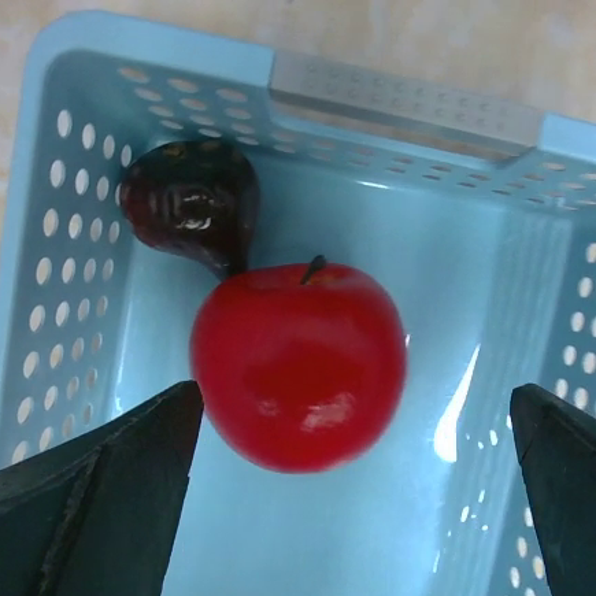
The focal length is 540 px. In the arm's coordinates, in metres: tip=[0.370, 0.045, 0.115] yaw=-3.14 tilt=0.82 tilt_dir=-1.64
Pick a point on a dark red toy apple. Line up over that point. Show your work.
Dark red toy apple: at (299, 355)
Where the gripper would land: (352, 384)
Offset right in the picture ≈ -0.016 m
Offset up in the picture ≈ 0.009 m
Picture right, in the arm's axes = (cos(yaw), sin(yaw)) = (cos(-3.14), sin(-3.14)) = (-1.000, -0.002)
Picture up, in the arm's axes = (-sin(yaw), cos(yaw)) = (0.002, -1.000)
Move = offset right × picture right + offset up × picture up = -0.016 × (-1.000, -0.002) + 0.009 × (0.002, -1.000) = (0.016, -0.009) m
Goal = tip + move = (0.370, 0.045) + (0.016, -0.009) = (0.386, 0.036) m
Length of the move = √(0.016² + (-0.009)²) = 0.018 m
Lined up to begin with (within 0.02 m)? 0.018 < 0.02, so yes
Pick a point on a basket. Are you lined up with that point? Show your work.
Basket: at (543, 245)
Where the gripper would land: (352, 384)
Offset right in the picture ≈ 0.090 m
Offset up in the picture ≈ 0.051 m
Picture right, in the arm's axes = (cos(yaw), sin(yaw)) = (cos(-3.14), sin(-3.14)) = (-1.000, -0.002)
Picture up, in the arm's axes = (-sin(yaw), cos(yaw)) = (0.002, -1.000)
Move = offset right × picture right + offset up × picture up = 0.090 × (-1.000, -0.002) + 0.051 × (0.002, -1.000) = (-0.090, -0.051) m
Goal = tip + move = (0.370, 0.045) + (-0.090, -0.051) = (0.280, -0.006) m
Length of the move = √((-0.090)² + (-0.051)²) = 0.103 m
Lined up (within 0.02 m)? 0.103 ≥ 0.02, so no
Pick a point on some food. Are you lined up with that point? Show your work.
Food: at (189, 195)
Where the gripper would land: (352, 384)
Offset right in the picture ≈ -0.056 m
Offset up in the picture ≈ 0.064 m
Picture right, in the arm's axes = (cos(yaw), sin(yaw)) = (cos(-3.14), sin(-3.14)) = (-1.000, -0.002)
Picture up, in the arm's axes = (-sin(yaw), cos(yaw)) = (0.002, -1.000)
Move = offset right × picture right + offset up × picture up = -0.056 × (-1.000, -0.002) + 0.064 × (0.002, -1.000) = (0.056, -0.064) m
Goal = tip + move = (0.370, 0.045) + (0.056, -0.064) = (0.426, -0.019) m
Length of the move = √(0.056² + (-0.064)²) = 0.085 m
Lined up (within 0.02 m)? 0.085 ≥ 0.02, so no
